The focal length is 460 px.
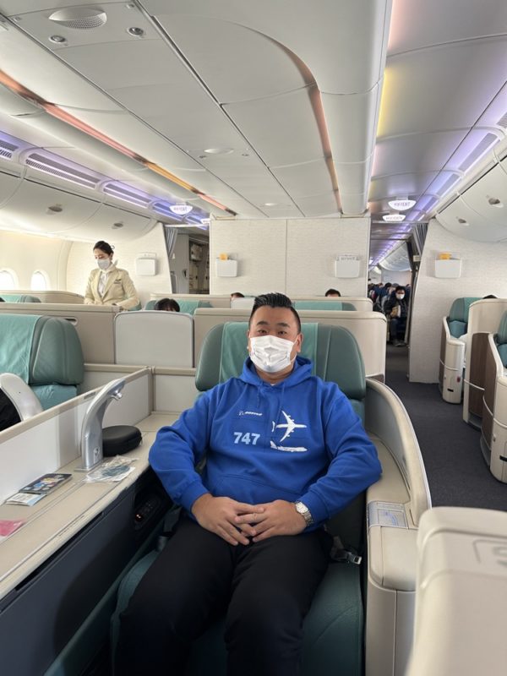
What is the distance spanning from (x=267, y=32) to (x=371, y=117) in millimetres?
1295

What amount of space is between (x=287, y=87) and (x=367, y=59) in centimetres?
71

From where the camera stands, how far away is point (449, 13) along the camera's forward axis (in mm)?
2309

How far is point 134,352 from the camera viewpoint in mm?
3068

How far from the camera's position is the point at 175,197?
24.3 ft

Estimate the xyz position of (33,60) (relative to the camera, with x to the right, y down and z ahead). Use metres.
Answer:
(-1.26, -1.58, 2.64)

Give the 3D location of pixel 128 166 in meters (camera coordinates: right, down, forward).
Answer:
(-1.44, -1.98, 5.34)

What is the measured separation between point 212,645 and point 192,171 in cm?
482

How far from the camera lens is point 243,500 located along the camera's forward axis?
176 centimetres

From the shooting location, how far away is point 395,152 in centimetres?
478

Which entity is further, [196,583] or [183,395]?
[183,395]

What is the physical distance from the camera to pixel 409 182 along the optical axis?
620cm

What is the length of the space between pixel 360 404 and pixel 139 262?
8.72 metres

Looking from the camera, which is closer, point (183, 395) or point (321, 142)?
point (183, 395)

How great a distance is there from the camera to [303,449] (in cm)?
184

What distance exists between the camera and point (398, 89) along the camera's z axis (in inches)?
128

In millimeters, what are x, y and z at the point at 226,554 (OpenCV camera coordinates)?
(-94, 746, 1596)

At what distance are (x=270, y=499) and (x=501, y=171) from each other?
4446 millimetres

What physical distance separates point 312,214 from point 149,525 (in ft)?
22.8

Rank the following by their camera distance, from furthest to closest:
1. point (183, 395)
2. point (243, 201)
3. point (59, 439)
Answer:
point (243, 201) > point (183, 395) > point (59, 439)

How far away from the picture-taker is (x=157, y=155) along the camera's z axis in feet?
15.3

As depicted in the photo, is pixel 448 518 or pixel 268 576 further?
pixel 268 576

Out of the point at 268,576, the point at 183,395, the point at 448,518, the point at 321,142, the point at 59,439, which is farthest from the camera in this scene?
the point at 321,142
